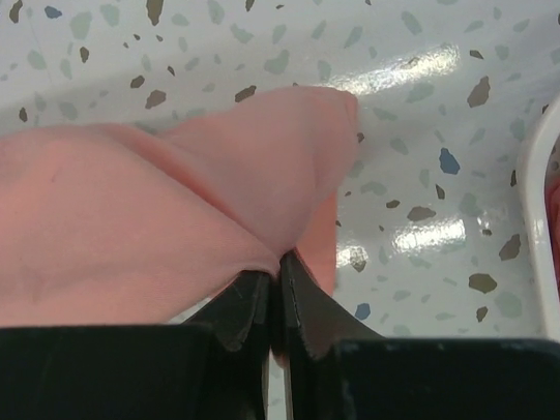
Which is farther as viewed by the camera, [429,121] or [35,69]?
[35,69]

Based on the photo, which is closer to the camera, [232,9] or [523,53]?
[523,53]

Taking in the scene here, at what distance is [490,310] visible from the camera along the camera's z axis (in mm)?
321

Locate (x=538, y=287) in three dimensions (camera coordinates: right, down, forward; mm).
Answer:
(147, 44, 229)

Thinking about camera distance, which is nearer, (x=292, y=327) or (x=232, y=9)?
(x=292, y=327)

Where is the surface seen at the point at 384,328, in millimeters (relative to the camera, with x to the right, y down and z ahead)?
(87, 99, 340)

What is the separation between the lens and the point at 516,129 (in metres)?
0.292

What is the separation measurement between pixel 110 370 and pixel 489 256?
33.2 centimetres

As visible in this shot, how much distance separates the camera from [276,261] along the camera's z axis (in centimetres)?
12.8

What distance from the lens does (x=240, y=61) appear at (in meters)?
0.316

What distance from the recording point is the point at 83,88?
1.126 feet

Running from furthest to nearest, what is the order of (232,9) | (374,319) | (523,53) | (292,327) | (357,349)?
(374,319), (232,9), (523,53), (292,327), (357,349)

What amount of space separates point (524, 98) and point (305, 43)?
0.531 feet

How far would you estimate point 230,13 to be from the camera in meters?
0.310

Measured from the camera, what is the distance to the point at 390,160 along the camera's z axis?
0.312 meters

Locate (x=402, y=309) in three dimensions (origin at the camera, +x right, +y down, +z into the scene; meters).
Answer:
(0.100, 0.082, 0.334)

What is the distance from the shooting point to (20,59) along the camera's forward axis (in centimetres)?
34.8

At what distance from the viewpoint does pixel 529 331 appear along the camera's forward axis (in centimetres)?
31.9

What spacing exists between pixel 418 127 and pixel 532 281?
14.8 cm

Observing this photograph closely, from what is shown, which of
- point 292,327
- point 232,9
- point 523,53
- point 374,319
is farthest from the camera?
point 374,319

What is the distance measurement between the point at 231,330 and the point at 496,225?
289 mm

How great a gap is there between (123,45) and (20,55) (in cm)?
9.8

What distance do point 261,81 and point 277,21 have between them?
4.5cm
